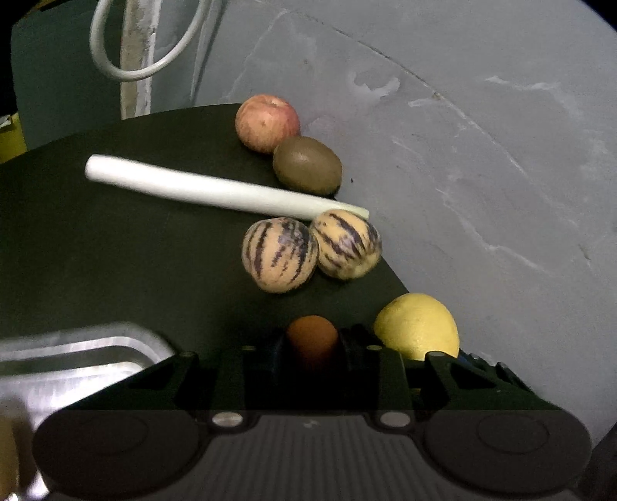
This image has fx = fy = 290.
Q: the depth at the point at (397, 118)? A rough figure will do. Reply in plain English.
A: I'd estimate 0.19 meters.
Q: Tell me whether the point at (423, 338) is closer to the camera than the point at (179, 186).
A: yes
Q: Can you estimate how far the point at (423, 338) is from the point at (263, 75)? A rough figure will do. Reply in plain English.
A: Best guess: 0.33 meters.
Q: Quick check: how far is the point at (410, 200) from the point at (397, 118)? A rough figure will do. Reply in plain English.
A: Estimated: 0.07 meters.
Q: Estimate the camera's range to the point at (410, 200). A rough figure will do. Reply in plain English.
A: Estimated at 0.22 meters.
